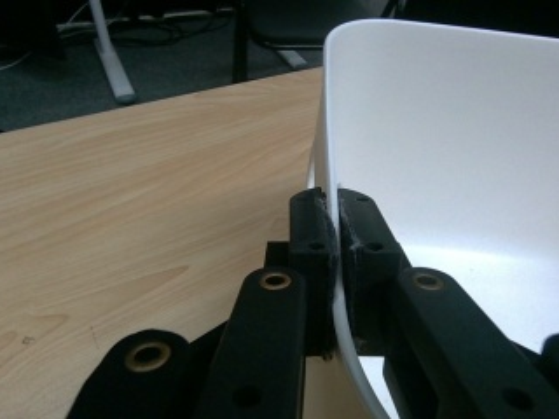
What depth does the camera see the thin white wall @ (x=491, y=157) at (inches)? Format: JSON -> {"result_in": 8.7}
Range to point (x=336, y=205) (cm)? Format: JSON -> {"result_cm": 9.8}
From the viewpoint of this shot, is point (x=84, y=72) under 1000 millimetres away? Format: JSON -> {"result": false}
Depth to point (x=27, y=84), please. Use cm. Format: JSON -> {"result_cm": 145.3}
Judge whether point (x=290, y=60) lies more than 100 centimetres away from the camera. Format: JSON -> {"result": true}
